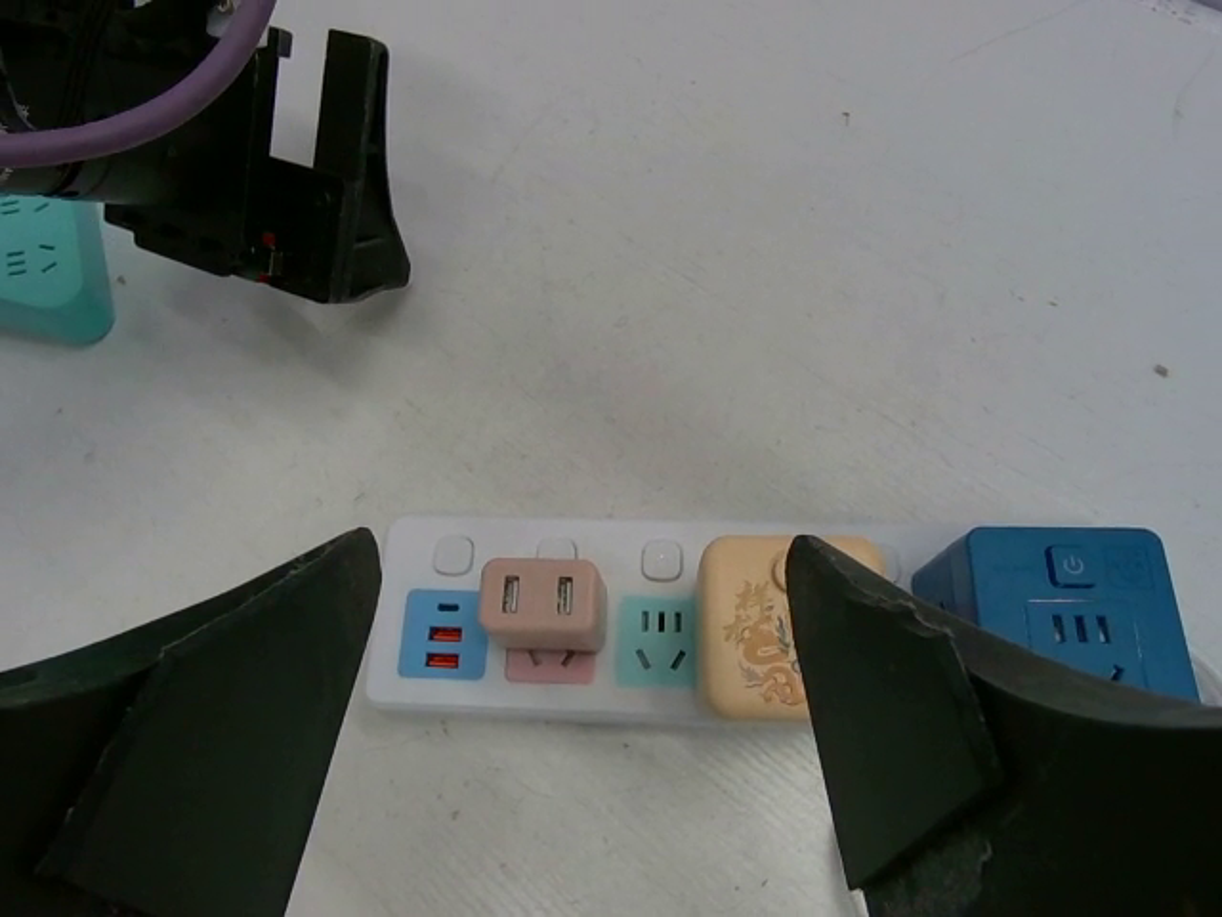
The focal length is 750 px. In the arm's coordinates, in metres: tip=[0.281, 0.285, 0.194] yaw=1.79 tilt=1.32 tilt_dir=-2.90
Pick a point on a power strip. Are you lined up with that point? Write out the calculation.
Power strip: at (434, 554)
Spot straight below the gripper: (625, 676)
Offset right in the picture ≈ -0.078 m
Offset up in the picture ≈ 0.047 m
Picture right, in the arm's axes = (cos(yaw), sin(yaw)) = (cos(1.79), sin(1.79)) = (-0.217, 0.976)
Picture up, in the arm's axes = (-sin(yaw), cos(yaw)) = (-0.976, -0.217)
Move = offset right × picture right + offset up × picture up = -0.078 × (-0.217, 0.976) + 0.047 × (-0.976, -0.217) = (-0.029, -0.086) m
Goal = tip + move = (0.281, 0.285) + (-0.029, -0.086) = (0.252, 0.199) m
Length of the move = √((-0.029)² + (-0.086)²) = 0.091 m
Lined up (within 0.02 m)? 0.091 ≥ 0.02, so no
